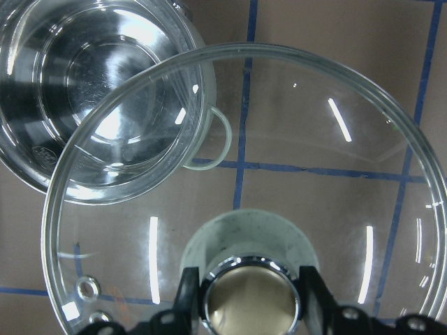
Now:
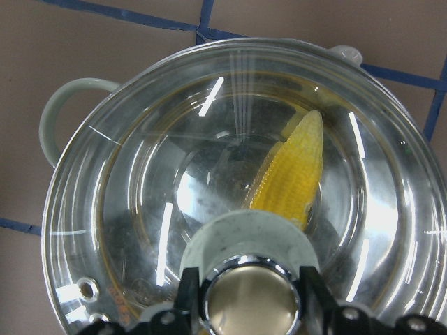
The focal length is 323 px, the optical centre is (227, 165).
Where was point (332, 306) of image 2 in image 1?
on the gripper
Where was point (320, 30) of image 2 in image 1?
out of view
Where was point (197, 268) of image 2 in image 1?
moved
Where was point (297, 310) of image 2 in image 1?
moved
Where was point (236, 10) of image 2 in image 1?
out of view
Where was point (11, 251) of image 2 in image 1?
out of view
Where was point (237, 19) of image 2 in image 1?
out of view
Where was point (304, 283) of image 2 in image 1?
on the gripper
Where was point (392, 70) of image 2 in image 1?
out of view
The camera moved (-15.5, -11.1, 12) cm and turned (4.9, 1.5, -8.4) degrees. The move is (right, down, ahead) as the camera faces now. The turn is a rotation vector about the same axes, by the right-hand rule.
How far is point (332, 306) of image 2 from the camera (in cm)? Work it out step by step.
Match in image 1: it moves with the camera, so can't triangulate
Depth ≈ 11.7 cm
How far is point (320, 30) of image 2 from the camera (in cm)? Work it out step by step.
Match in image 1: out of view, so can't triangulate
Depth ≈ 31.0 cm
